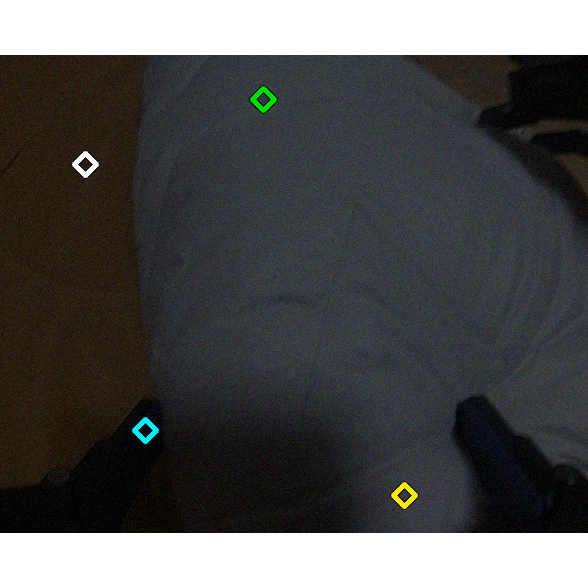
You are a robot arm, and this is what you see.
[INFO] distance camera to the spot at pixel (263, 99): 5.3 inches
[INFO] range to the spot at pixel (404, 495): 3.1 inches
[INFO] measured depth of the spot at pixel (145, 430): 3.6 inches
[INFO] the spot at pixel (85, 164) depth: 8.3 inches
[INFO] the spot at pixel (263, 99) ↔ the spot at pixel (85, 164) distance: 6.3 inches
